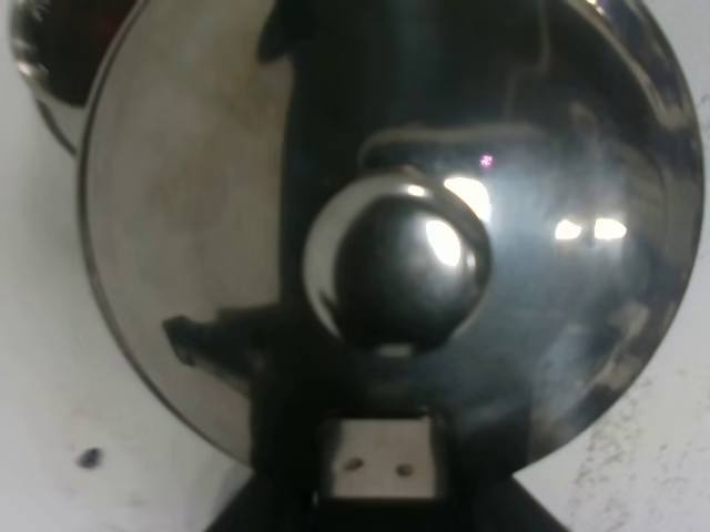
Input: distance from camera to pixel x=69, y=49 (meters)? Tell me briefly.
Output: The camera is separated from pixel x=69, y=49 by 0.227 meters.
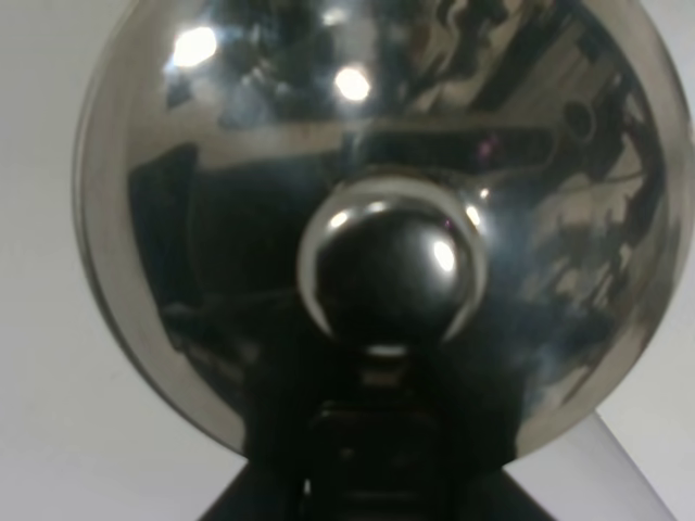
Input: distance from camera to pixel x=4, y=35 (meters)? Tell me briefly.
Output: The camera is separated from pixel x=4, y=35 by 0.269 meters.
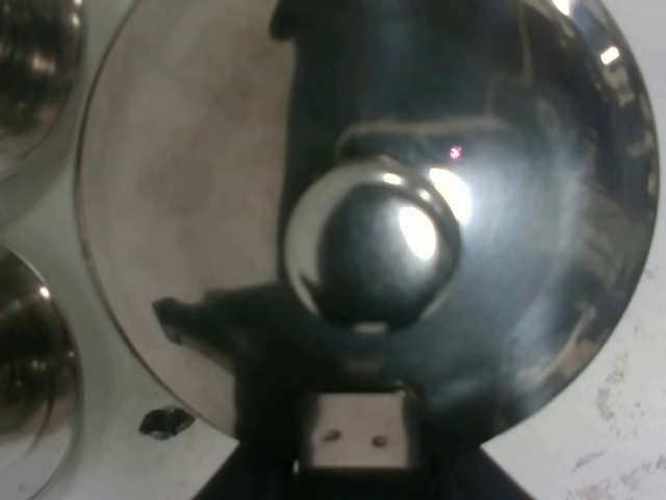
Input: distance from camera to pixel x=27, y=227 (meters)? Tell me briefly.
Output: The camera is separated from pixel x=27, y=227 by 0.196 meters.
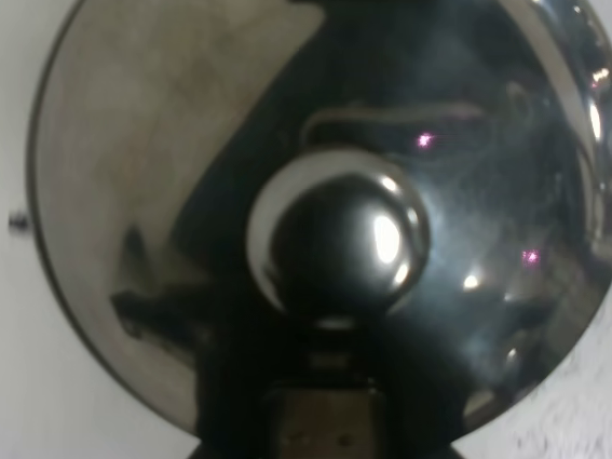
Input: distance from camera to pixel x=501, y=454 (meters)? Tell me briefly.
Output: The camera is separated from pixel x=501, y=454 by 0.242 meters.
